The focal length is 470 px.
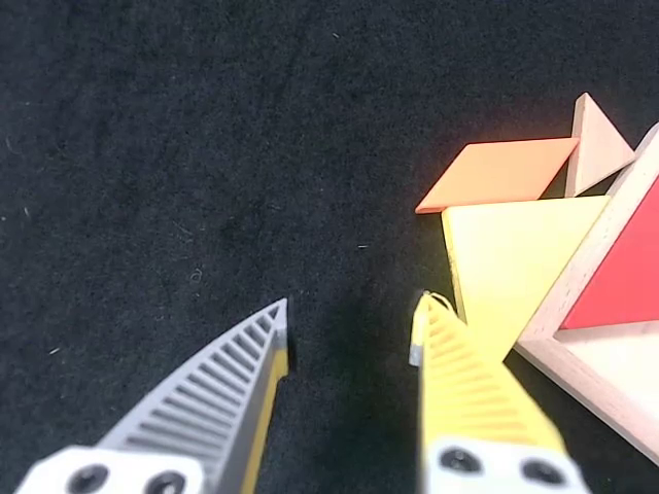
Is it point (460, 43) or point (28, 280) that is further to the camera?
point (460, 43)

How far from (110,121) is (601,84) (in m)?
0.208

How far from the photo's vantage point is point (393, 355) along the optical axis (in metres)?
0.172

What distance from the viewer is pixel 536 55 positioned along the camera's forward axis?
20.7 centimetres

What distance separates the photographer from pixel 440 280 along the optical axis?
180 millimetres

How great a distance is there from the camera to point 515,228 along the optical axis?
18.3cm

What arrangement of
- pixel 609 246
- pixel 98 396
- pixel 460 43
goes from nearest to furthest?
pixel 98 396
pixel 609 246
pixel 460 43

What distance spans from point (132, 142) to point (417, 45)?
12.6 cm

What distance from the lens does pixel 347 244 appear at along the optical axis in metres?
0.181

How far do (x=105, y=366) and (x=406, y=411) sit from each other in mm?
107

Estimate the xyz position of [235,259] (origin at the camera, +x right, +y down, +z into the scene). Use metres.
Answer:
(-0.031, 0.007, 0.176)

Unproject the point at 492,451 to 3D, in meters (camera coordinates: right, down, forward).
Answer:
(0.031, 0.037, 0.083)

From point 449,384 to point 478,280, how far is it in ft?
0.258

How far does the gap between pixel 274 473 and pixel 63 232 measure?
11.5 centimetres

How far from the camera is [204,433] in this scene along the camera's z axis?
0.087 metres

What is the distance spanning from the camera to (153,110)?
0.188 m

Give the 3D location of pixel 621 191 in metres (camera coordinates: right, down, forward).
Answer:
(0.122, -0.020, 0.189)

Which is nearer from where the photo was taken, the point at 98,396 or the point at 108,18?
the point at 98,396

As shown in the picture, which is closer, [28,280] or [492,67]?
[28,280]

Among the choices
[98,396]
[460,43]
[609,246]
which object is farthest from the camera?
[460,43]

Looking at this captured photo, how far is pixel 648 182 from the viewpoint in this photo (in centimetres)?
19.0

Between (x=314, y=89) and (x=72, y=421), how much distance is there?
6.03 inches

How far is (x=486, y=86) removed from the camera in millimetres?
202
